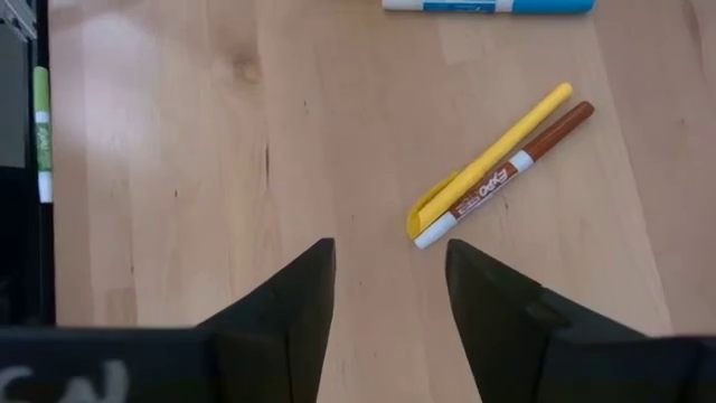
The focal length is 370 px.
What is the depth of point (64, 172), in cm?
34.0
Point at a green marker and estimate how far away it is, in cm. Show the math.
Location: (40, 74)
Opposite edges: (40, 67), (45, 202)
Size in pixels = √((45 − 40)² + (202 − 67)²) = 135 px
True size ≈ 13.6 cm
Distance from the camera = focal length × true size / size in pixels = 370 × 13.6 / 135 = 37.3 cm
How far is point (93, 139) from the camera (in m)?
0.33
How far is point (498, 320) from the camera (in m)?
0.08
